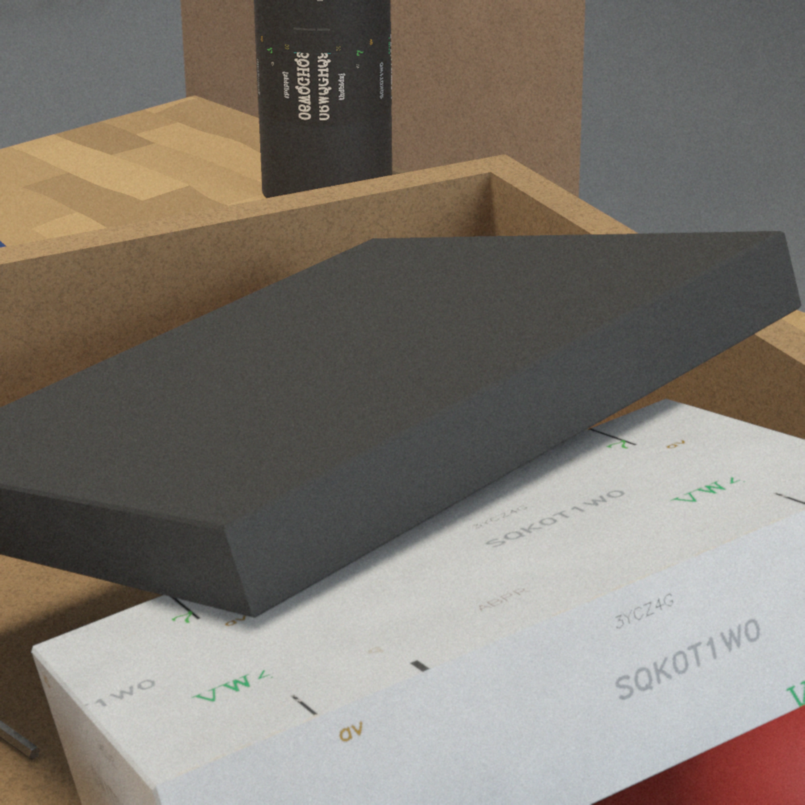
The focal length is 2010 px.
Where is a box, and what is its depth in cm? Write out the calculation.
Pixel: (361, 402)
Endpoints: (23, 560), (745, 231)
Size in pixels = √((745 − 23)² + (560 − 231)²) = 793 px
Real size ≈ 20.6 cm
Distance = focal length × real size / size in pixels = 2010 × 20.6 / 793 = 52.2 cm
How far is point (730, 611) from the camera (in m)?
0.406
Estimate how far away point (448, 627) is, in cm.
39.7
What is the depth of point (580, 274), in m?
0.539
